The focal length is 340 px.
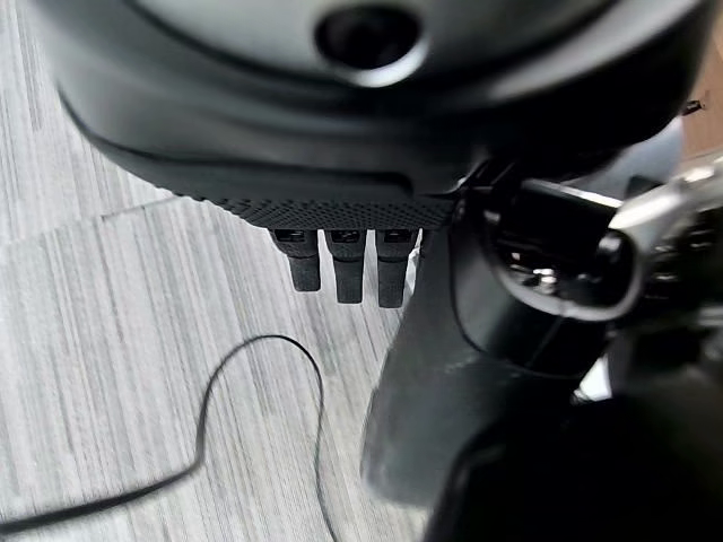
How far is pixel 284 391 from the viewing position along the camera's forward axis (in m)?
0.64

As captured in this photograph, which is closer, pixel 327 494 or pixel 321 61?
pixel 321 61

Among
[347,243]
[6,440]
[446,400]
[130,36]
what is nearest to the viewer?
[130,36]

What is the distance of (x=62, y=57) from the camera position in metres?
0.04

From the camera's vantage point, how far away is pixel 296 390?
64.5 centimetres

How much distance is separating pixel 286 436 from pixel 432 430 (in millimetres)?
630

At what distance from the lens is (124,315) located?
0.64 m

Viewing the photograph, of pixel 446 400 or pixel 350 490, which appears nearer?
pixel 446 400

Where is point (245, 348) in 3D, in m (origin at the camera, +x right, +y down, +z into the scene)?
(-0.248, 0.119, 0.643)

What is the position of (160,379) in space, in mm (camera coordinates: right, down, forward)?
(-399, 174, 631)

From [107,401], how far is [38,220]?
378 millimetres

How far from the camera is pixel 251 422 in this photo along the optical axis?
633mm

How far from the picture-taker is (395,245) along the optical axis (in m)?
0.12

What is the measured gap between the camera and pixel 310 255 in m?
0.14

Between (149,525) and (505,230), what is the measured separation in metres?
0.83

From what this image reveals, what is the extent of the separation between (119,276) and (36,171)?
0.933ft

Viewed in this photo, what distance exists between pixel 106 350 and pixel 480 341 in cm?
78.1

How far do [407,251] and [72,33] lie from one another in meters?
0.10

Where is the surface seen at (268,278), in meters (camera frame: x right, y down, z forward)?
(-0.211, -0.013, 0.657)

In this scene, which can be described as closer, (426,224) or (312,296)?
(426,224)

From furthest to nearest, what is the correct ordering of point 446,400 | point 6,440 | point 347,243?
point 6,440 > point 347,243 > point 446,400

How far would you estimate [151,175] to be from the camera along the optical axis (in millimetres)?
66

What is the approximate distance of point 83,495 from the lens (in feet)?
2.01
